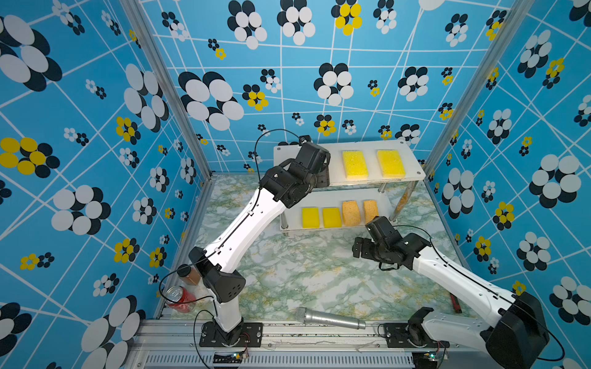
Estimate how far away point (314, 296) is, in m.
0.83
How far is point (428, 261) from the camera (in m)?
0.52
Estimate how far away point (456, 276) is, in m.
0.48
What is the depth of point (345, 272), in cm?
89.2
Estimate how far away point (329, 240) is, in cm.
98.1
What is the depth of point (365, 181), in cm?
73.2
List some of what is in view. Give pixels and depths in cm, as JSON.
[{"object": "yellow sponge", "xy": [310, 216], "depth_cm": 97.2}]
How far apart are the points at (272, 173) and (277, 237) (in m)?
0.55
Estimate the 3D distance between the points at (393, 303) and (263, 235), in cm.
57.4
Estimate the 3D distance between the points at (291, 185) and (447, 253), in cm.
82.8
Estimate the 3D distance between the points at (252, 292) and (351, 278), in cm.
37.9
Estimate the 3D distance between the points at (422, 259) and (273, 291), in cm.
54.3
